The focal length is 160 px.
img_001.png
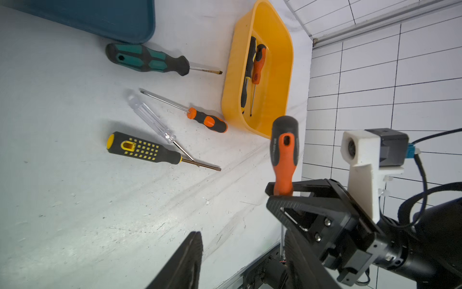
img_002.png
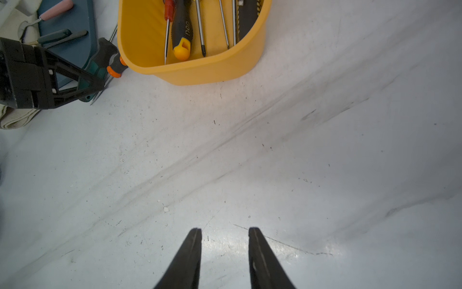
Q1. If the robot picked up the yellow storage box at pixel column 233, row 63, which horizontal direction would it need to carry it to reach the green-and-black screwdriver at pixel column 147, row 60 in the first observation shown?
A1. left

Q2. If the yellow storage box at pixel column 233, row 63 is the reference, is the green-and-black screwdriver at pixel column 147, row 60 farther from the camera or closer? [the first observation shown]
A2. closer

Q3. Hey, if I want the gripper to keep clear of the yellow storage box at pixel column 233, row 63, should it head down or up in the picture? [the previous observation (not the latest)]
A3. down

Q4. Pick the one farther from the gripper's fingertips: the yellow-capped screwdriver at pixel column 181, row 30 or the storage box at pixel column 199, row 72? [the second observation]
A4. yellow-capped screwdriver

